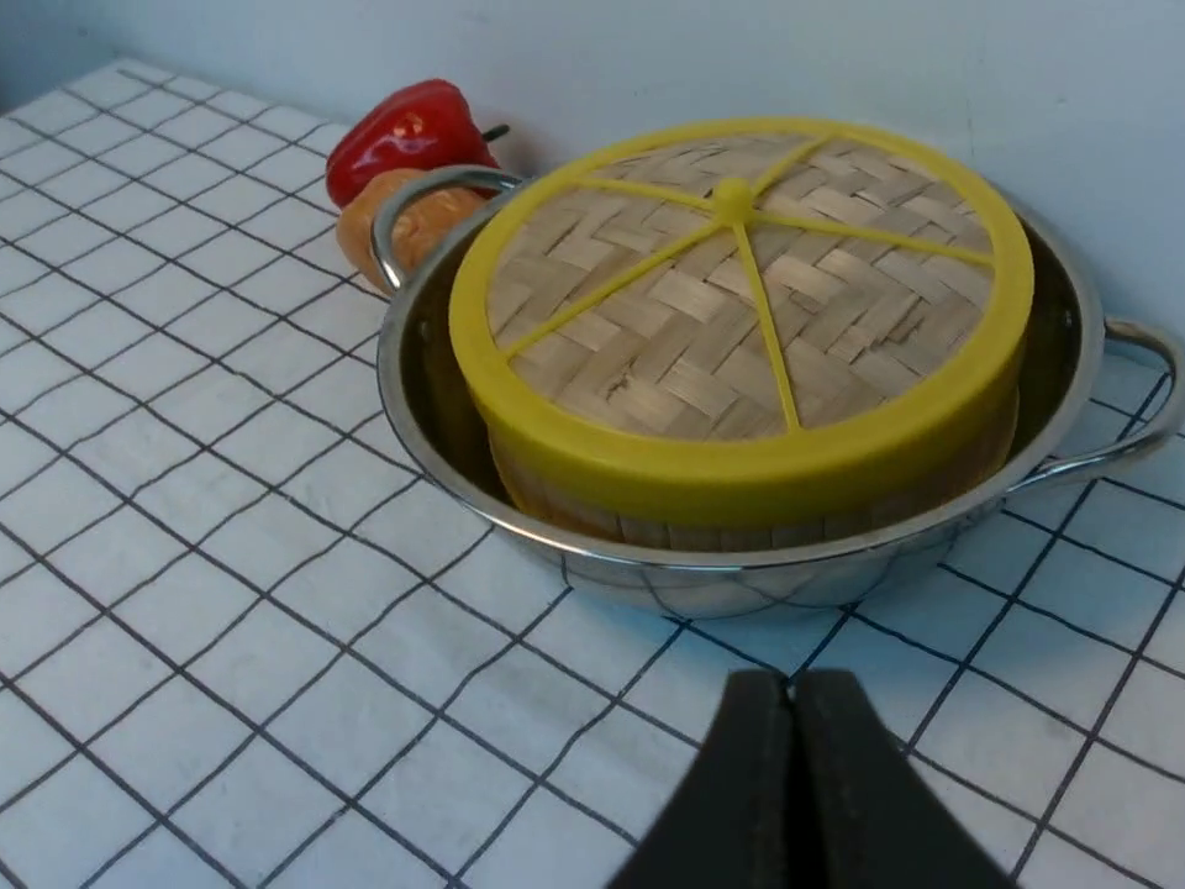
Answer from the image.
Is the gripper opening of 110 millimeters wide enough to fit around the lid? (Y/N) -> N
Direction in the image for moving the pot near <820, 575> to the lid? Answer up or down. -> up
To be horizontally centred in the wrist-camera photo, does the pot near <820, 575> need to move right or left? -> left
